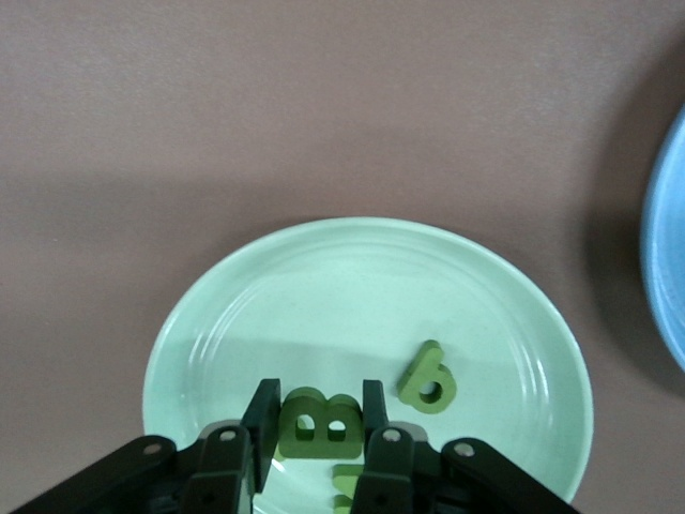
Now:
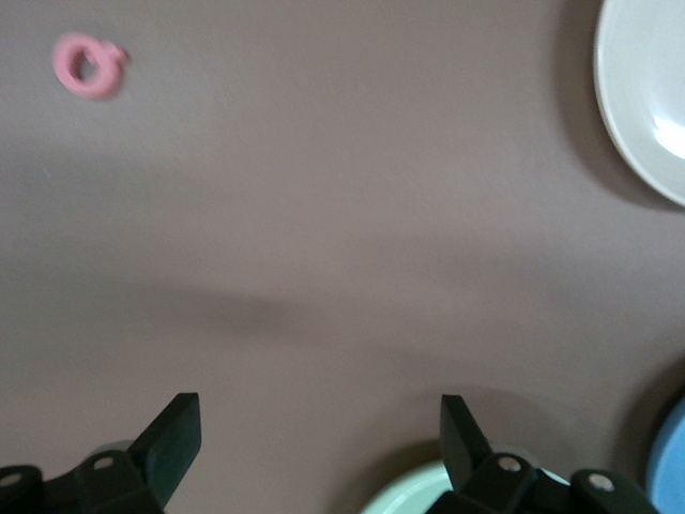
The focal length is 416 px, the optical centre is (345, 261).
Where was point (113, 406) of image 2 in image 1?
out of view
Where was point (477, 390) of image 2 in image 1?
[335, 129]
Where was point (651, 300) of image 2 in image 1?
out of view
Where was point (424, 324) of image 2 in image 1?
[222, 18]
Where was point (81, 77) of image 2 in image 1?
out of view
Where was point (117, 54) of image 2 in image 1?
out of view
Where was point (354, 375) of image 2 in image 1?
[135, 125]
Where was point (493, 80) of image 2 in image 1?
out of view
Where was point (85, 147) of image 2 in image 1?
out of view
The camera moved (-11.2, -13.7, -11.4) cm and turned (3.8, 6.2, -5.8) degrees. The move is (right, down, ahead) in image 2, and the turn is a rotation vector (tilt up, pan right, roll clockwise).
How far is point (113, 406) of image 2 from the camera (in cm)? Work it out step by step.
Match in image 1: out of view, so can't triangulate
Estimated depth ≈ 28.7 cm
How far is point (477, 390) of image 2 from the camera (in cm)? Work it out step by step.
Match in image 1: (335, 129)
Lens distortion: small
Corrected for the turn = (335, 129) rotated by (-3.8, -6.2, 5.8) degrees = (302, 155)
Disparity in y = 155 − 390 = -235 px
Pixels from centre = 155 − 261 = -106 px
Depth = (focal length × move down − pixels from centre × move ahead) ÷ disparity = (416 × (-13.7) − (-106) × (-11.4)) ÷ (-235) = (-5699.2 − 1208.4) ÷ (-235) = -6907.6 ÷ (-235) = 29.4 cm
